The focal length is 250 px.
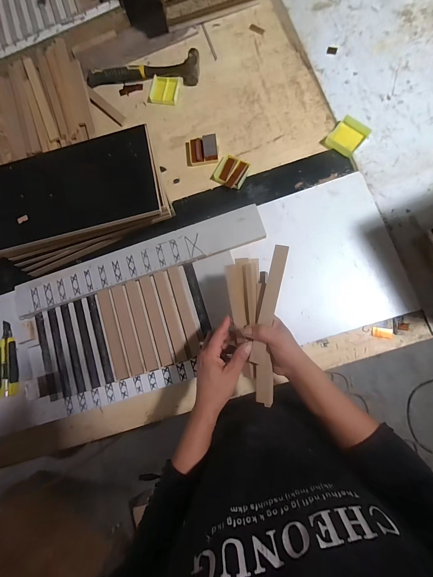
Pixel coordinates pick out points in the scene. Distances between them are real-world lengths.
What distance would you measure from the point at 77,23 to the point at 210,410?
92.0 cm

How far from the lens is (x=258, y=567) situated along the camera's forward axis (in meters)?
0.192

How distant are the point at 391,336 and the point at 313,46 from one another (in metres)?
0.664

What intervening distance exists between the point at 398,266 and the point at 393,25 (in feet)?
1.816

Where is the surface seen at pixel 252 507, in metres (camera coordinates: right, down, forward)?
(0.034, 0.210, 0.237)

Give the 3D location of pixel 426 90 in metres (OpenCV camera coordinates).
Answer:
(0.444, -0.419, 0.523)

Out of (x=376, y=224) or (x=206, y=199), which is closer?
(x=376, y=224)

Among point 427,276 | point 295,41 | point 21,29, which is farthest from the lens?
point 21,29

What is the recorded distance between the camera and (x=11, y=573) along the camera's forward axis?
886 millimetres

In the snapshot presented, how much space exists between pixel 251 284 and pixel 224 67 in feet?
1.866

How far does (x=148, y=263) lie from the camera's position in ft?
1.634

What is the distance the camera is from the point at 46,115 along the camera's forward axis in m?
0.587

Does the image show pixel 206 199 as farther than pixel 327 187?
Yes

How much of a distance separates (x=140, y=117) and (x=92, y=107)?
0.400 feet

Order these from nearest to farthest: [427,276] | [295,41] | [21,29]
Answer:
1. [427,276]
2. [295,41]
3. [21,29]

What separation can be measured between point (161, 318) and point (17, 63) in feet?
2.445

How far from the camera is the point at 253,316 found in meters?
0.386

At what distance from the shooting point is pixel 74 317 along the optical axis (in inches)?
20.61

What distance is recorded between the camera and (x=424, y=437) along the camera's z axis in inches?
44.76

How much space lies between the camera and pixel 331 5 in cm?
57.5

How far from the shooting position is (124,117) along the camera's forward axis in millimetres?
605

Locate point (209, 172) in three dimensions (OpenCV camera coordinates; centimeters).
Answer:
(-1.7, -26.5, 56.4)
